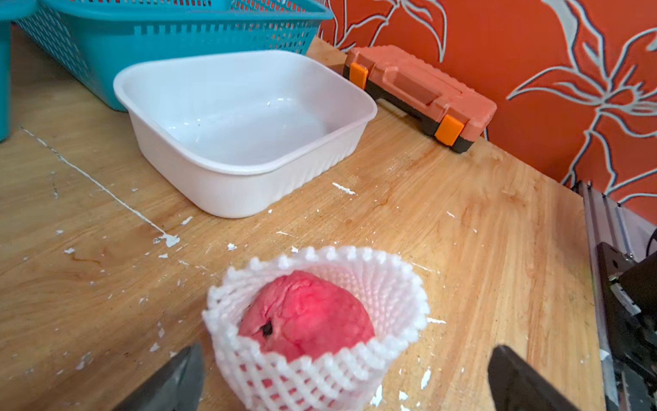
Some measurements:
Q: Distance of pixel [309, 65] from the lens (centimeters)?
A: 38.8 cm
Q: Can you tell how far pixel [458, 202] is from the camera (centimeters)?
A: 37.4 cm
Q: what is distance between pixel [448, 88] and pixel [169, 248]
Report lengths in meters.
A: 0.512 m
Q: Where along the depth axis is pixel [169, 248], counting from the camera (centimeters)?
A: 22.5 cm
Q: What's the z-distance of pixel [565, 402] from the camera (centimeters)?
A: 6.7 cm
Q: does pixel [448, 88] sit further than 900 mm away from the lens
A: no
